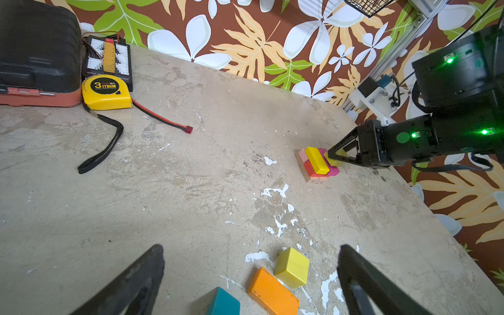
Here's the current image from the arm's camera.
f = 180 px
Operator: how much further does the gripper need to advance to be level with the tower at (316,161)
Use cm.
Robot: Approximately 25.6cm
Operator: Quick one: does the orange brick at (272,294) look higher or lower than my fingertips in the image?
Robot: Lower
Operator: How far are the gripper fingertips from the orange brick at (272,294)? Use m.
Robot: Approximately 0.148m
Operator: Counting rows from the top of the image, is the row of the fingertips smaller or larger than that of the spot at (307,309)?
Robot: Smaller
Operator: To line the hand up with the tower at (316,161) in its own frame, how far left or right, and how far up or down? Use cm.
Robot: 13.9cm to the right, 8.4cm down
